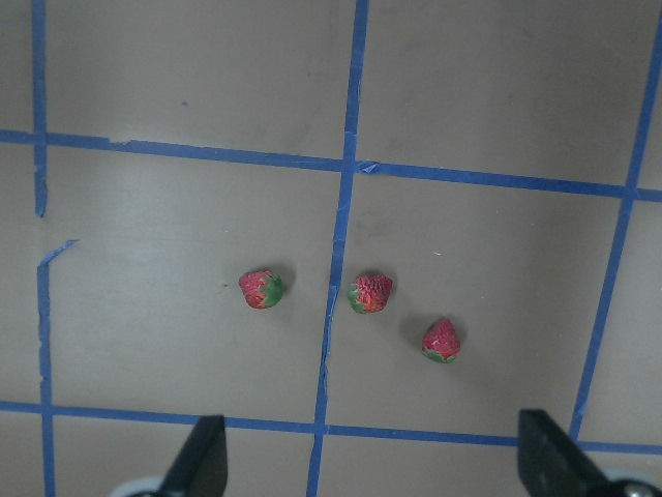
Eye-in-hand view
How far is the strawberry at (263, 285) displaced sideways from the gripper fingers? I need it in centimetres. No need to be exact. -> Roughly 7 centimeters left for the strawberry at (263, 285).
how far forward must the claw go to be level with the strawberry at (263, 285)
I need it in centimetres. No need to be exact. -> About 22 centimeters, forward only.
